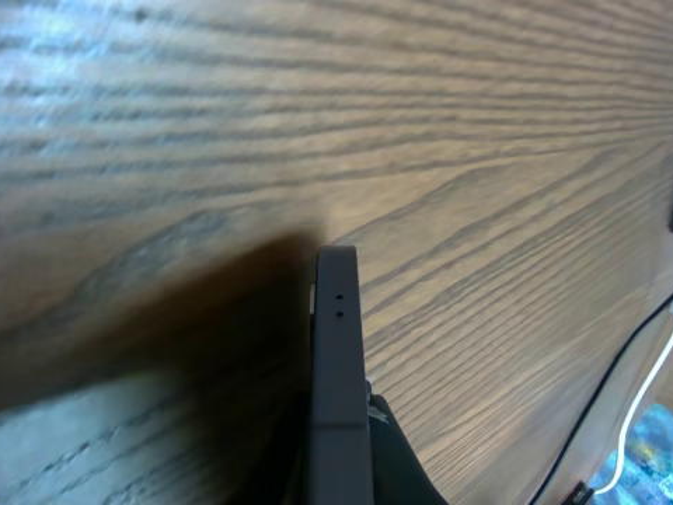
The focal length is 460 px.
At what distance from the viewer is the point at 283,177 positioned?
9.0 centimetres

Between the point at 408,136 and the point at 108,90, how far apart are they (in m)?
0.067

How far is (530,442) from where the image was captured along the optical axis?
0.321 metres

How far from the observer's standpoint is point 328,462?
0.219 feet

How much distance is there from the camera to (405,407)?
165 millimetres

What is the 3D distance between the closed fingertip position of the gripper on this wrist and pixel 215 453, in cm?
3.5

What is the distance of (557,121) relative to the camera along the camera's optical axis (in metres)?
0.154

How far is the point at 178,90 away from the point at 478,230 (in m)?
0.107

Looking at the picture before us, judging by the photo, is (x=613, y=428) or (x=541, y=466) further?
(x=613, y=428)

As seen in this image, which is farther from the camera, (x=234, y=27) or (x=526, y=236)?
(x=526, y=236)

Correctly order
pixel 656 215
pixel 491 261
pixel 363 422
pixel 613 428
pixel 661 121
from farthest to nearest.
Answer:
pixel 613 428 > pixel 656 215 > pixel 661 121 > pixel 491 261 > pixel 363 422

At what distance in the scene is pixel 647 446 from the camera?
0.948 meters

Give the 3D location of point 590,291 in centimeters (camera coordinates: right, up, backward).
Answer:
(15.1, -2.3, -26.5)

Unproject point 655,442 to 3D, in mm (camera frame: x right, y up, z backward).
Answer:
(669, -399, -932)

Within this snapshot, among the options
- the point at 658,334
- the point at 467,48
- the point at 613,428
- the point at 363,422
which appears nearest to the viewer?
the point at 363,422

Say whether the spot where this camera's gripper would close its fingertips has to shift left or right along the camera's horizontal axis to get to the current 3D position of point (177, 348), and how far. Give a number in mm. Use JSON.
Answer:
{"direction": "left", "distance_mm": 32}

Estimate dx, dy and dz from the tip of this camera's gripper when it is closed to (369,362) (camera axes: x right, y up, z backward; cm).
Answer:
(0.9, 0.1, -4.2)

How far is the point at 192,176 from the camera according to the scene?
78 millimetres

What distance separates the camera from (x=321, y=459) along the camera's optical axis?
67mm

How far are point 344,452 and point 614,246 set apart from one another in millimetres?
253

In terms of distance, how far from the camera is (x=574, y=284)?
0.238m

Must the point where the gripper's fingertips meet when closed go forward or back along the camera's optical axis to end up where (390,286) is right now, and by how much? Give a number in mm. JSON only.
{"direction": "forward", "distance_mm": 33}

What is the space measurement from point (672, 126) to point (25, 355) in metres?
0.299

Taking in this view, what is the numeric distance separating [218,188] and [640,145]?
0.224m

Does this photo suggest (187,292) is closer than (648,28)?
Yes

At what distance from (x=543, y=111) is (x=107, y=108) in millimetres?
130

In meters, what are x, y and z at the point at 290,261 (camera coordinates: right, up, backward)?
(-0.010, -0.002, -0.100)
